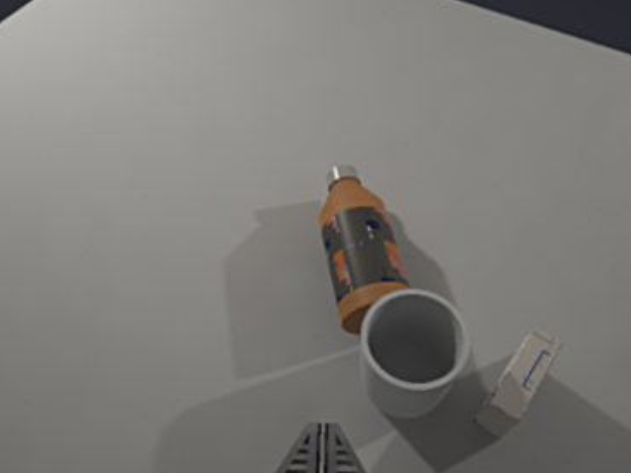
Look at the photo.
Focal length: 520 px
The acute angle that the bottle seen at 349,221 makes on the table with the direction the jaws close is 78°.
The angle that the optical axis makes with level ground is 56°.
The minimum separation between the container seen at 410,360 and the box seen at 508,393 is 1 in.
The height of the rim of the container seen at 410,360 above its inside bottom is 3 in.
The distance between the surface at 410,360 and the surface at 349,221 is 5 in.
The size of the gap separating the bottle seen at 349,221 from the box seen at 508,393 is 3 in.
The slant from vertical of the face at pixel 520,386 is 90°.
